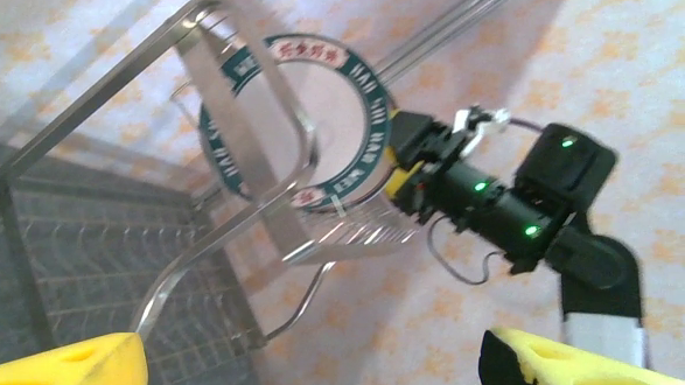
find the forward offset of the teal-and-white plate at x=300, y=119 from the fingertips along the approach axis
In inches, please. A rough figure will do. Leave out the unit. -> 10
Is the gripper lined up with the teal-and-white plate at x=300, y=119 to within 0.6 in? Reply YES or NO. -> NO
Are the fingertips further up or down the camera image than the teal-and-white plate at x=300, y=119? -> down
